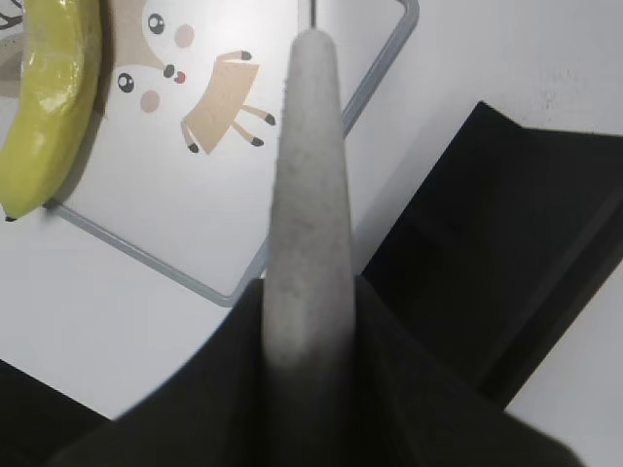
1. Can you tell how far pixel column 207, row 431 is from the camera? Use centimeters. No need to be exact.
approx. 6 cm
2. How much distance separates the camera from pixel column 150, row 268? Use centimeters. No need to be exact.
approx. 31 cm
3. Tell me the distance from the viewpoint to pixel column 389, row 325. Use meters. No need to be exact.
approx. 0.09 m
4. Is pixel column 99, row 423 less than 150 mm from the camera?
no
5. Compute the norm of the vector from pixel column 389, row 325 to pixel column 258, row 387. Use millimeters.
approx. 27 mm
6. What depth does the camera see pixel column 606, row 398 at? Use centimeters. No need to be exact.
approx. 32 cm
